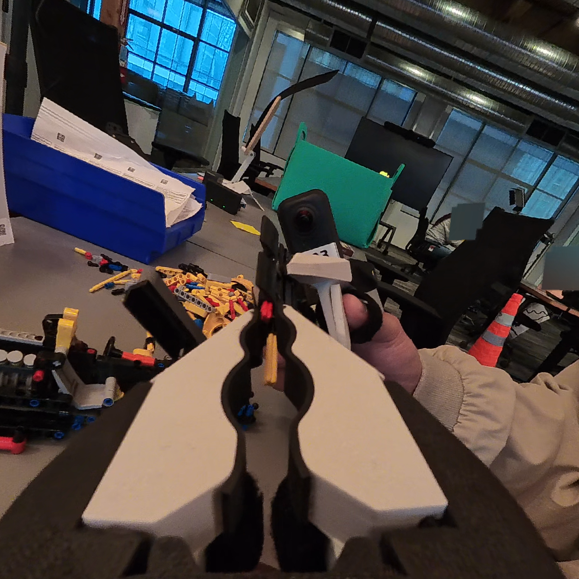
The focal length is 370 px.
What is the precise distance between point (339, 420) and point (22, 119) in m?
0.72

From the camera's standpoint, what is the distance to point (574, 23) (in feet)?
13.79

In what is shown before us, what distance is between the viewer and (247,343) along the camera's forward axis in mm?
112

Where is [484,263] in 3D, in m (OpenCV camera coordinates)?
(0.629, -0.066, 1.276)

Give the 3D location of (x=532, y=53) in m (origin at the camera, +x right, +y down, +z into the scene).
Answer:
(2.545, -2.403, 4.517)

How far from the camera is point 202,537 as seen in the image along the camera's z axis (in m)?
0.06

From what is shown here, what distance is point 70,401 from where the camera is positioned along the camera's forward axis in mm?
216

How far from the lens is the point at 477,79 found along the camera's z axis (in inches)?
207.85

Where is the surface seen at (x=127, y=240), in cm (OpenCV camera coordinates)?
(-22.3, -6.0, 51.6)

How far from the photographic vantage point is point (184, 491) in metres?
0.06

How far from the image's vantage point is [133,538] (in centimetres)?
5.4

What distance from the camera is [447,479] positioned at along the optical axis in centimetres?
6.7

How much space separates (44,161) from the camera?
1.586ft
